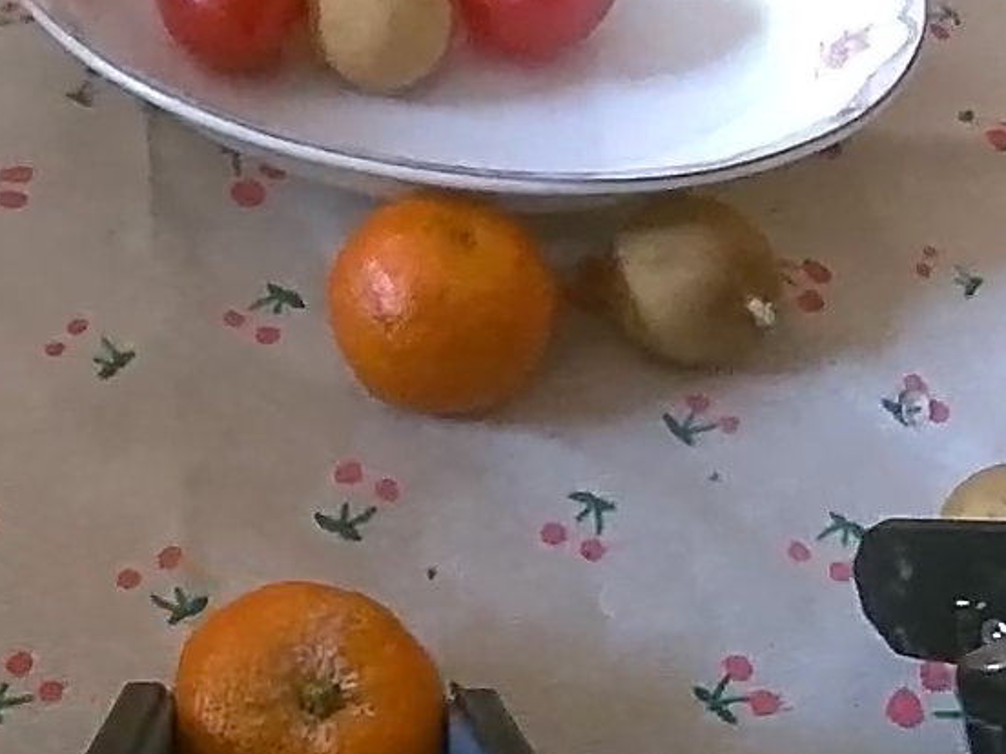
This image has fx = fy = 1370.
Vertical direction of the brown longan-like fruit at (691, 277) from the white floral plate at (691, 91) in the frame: down
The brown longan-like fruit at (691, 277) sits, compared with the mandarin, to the right in the photo.
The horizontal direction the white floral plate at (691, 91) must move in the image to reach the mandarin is left.
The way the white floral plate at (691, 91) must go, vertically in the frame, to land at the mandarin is down.
